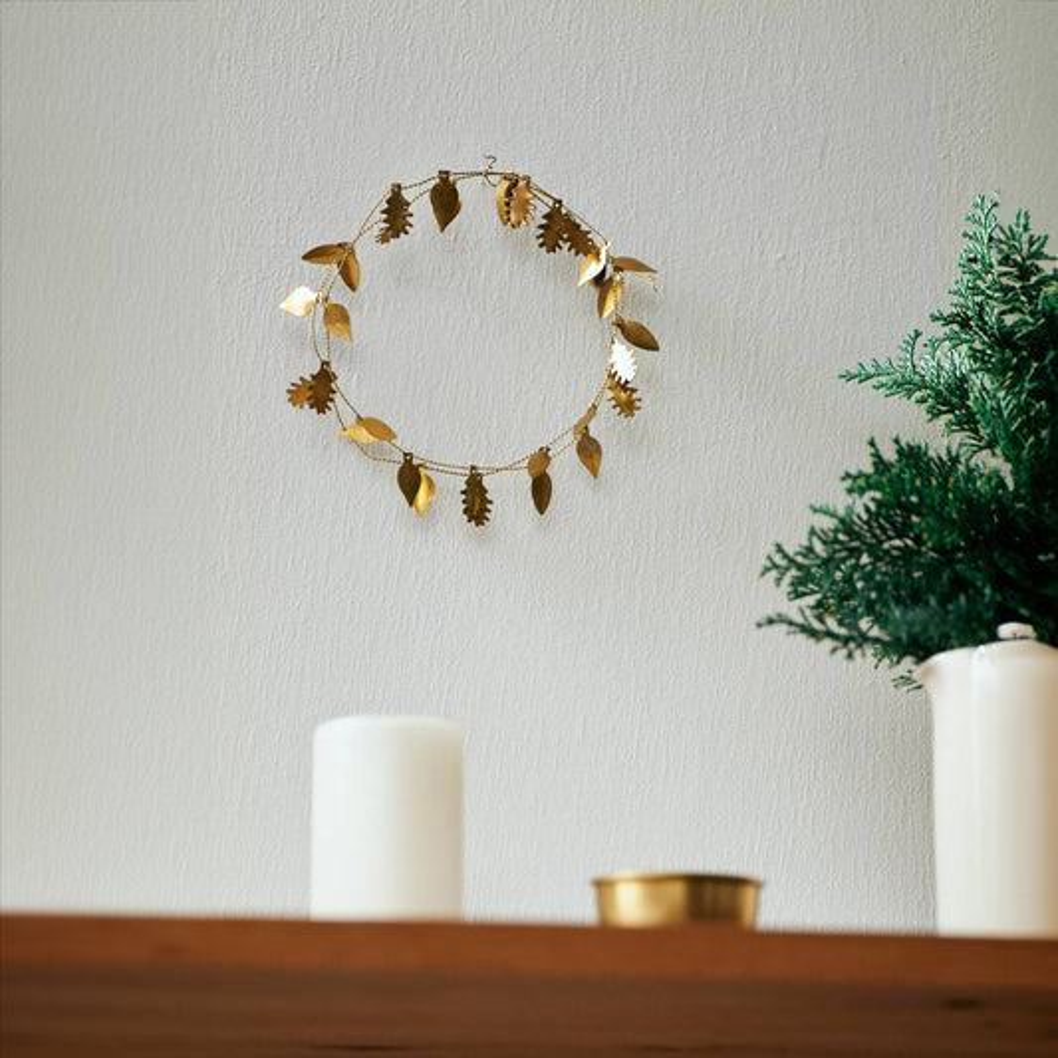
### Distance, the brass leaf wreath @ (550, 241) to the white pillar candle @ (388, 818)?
Best guess: 396 millimetres.

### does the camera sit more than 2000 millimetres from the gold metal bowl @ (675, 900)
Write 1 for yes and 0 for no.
0

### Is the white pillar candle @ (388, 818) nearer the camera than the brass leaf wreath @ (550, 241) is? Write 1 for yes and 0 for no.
1

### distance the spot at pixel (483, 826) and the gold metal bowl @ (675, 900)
About 244 millimetres, straight-line.

